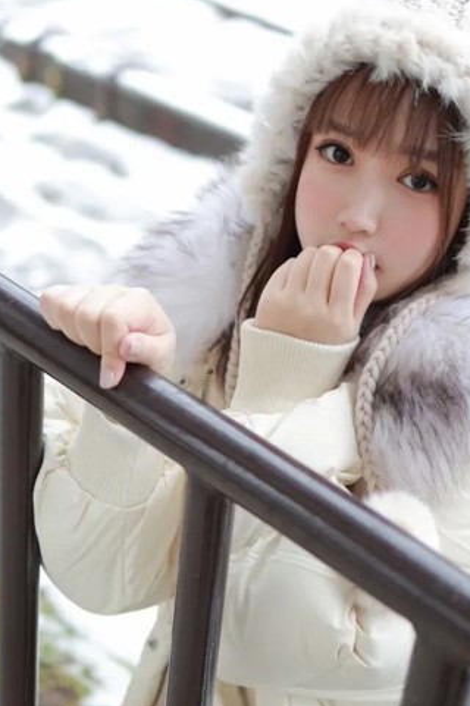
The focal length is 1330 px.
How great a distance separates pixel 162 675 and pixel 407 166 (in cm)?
51

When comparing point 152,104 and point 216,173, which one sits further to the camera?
point 152,104

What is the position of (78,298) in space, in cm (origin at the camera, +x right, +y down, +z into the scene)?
(-10, -3, 85)

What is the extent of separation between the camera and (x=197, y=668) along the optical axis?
0.86 m

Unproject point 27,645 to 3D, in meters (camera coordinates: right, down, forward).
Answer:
(-0.16, 0.23, 1.04)

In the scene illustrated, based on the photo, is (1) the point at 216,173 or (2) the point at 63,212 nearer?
(1) the point at 216,173

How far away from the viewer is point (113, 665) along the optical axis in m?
2.03

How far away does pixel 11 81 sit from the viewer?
470cm

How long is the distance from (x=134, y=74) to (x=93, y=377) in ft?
12.3

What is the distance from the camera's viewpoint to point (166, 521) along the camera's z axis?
3.53ft

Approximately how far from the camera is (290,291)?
1.10m

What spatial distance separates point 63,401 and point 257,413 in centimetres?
20

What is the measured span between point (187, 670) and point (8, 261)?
8.45 feet

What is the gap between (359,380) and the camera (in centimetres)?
111

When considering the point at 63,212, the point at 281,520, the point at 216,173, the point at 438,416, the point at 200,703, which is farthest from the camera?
the point at 63,212

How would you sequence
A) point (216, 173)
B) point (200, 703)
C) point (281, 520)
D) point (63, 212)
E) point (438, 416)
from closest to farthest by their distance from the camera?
point (281, 520) → point (200, 703) → point (438, 416) → point (216, 173) → point (63, 212)

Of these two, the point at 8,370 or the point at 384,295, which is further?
the point at 384,295

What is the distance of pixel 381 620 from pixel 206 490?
0.86 ft

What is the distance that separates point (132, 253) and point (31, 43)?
357 centimetres

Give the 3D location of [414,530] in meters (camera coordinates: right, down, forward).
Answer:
(0.14, 0.14, 1.02)

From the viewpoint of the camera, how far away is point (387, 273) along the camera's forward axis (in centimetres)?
118

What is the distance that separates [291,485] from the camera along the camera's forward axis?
71 cm

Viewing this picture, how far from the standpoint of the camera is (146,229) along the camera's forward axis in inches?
53.3
